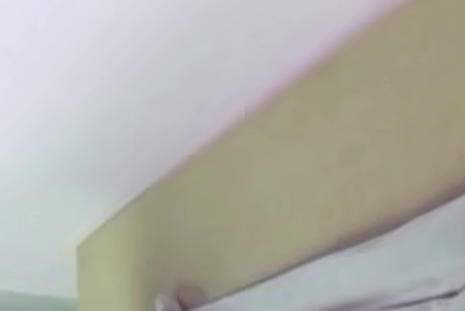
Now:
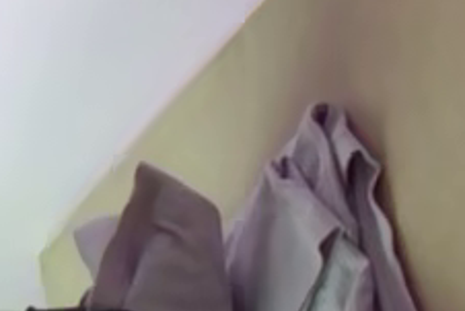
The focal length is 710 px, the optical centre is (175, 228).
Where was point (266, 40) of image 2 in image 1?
[357, 72]
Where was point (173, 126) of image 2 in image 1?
[243, 141]
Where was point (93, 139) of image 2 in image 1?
[153, 141]
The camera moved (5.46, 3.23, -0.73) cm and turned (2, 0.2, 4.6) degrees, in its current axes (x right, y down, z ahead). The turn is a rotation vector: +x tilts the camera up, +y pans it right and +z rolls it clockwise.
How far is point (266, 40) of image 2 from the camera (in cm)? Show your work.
Same point in image 1: (357, 72)
Lens distortion: too large to triangulate
Depth by eye ~ 50.7 cm
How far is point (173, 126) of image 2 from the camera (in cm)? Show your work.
Same point in image 1: (243, 141)
Lens distortion: small
Corrected for the turn = (243, 141) rotated by (-2, -0.2, -4.6) degrees = (234, 161)
Parallax in x = 234 - 173 = 61 px
Pixels from centre = 234 - 175 = 59 px
Depth = (focal length * move right - pixels from centre * move ahead) / parallax = (710 * 5.46 - 59 * (-0.73)) / 61 = (3876.6 - (-43.07)) / 61 = 3919.67 / 61 = 64.3 cm
